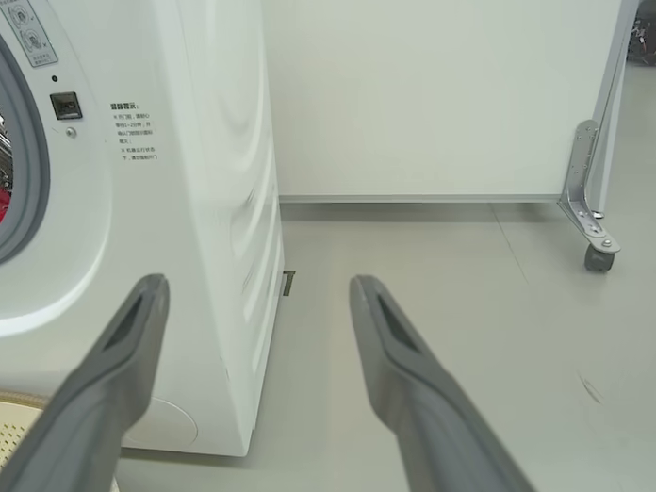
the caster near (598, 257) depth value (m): 0.888
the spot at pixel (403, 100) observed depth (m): 0.911
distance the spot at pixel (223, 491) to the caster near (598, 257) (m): 0.742
